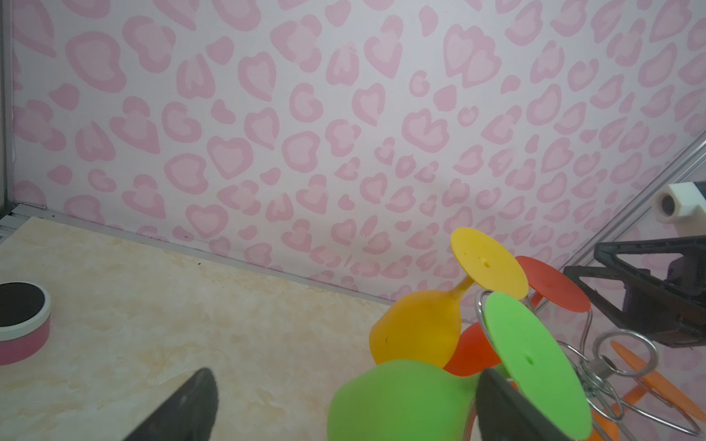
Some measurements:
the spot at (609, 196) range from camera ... 73.6 centimeters
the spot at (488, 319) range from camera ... 17.2 centimeters
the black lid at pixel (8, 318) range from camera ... 28.8 centimeters
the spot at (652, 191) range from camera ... 73.0 centimeters
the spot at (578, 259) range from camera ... 82.3 centimeters
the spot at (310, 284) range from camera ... 64.4 centimeters
